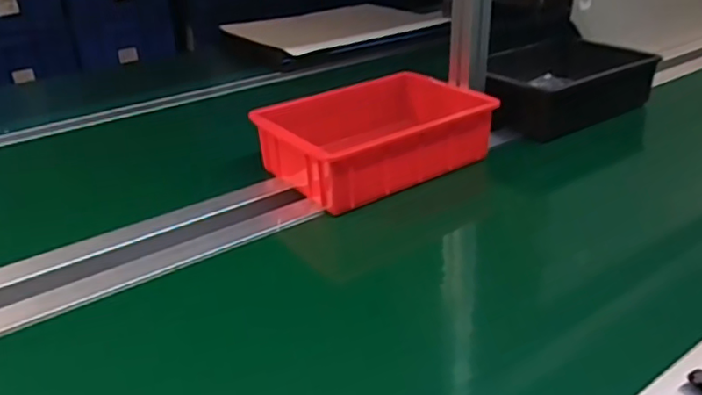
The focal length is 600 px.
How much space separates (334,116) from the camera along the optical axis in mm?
921

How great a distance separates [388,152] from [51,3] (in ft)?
6.61

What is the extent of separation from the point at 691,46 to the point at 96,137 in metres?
1.94

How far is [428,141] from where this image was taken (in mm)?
774

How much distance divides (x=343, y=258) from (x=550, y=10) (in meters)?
1.30

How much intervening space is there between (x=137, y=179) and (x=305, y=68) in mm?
704

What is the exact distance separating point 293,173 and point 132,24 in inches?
77.41

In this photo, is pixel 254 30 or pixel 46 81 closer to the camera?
pixel 254 30

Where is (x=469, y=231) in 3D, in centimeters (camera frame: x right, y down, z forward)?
(21.0, 6.0, 107.0)

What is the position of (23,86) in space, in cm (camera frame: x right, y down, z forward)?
(-124.3, -42.1, 228.2)

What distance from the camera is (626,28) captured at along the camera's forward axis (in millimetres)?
1223

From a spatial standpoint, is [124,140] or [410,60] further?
[124,140]

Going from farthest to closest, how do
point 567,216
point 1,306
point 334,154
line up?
point 567,216 > point 334,154 > point 1,306

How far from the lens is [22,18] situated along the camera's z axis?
2.22 meters

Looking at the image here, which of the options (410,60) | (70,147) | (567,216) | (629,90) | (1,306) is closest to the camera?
(1,306)

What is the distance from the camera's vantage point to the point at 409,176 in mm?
785

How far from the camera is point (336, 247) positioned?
2.540 ft

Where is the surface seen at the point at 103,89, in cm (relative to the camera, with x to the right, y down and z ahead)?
(-101.9, -44.3, 248.1)

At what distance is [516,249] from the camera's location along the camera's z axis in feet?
4.97

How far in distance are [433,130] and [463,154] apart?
0.292 ft

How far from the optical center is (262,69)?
1574 mm

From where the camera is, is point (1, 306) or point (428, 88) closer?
point (1, 306)

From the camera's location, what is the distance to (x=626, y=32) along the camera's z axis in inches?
48.29
